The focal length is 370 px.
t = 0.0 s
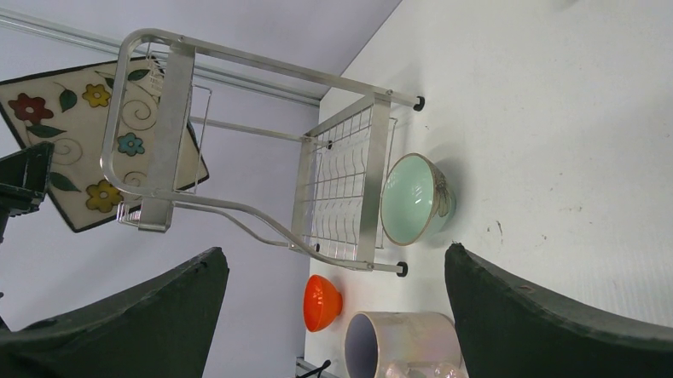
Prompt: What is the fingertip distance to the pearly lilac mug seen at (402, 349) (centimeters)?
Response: 28.5

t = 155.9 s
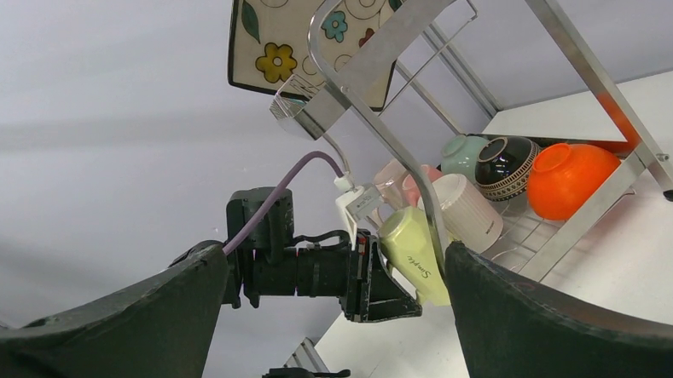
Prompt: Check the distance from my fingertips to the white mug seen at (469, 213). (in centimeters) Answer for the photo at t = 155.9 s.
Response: 38.3

